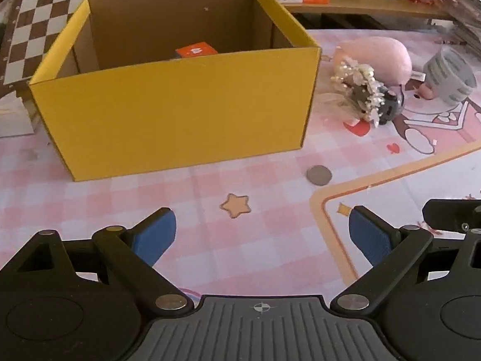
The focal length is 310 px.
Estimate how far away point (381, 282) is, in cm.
6.5
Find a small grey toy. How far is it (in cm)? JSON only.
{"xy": [366, 92], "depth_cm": 34.9}
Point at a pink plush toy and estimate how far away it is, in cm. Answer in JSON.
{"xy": [377, 54], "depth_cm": 37.1}
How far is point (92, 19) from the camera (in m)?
0.35
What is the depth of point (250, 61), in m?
0.23
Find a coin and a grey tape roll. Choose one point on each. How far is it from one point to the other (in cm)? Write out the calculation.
Coin: pixel (319, 175), depth ≈ 29.9 cm
Grey tape roll: pixel (449, 75), depth ≈ 37.6 cm
Offset across the image ≈ 24.1 cm
Depth offset = 37.6 - 29.9 = 7.7 cm
Total distance = √(offset across the image² + depth offset²) = √(24.1² + 7.7²) = 25.3 cm
